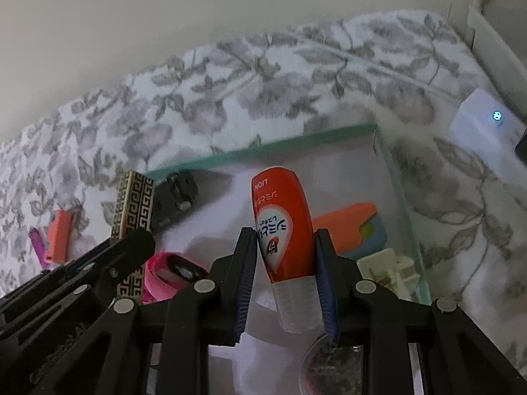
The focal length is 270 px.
The real width of the orange bottle seen at (280, 207) is roughly 23 millimeters.
Of the orange bottle seen at (280, 207) and the green-rimmed box, the one in front from the camera's view is the orange bottle.
Measured point to point, the orange bottle seen at (280, 207) and the green-rimmed box seen at (343, 167) are 112 millimeters apart.
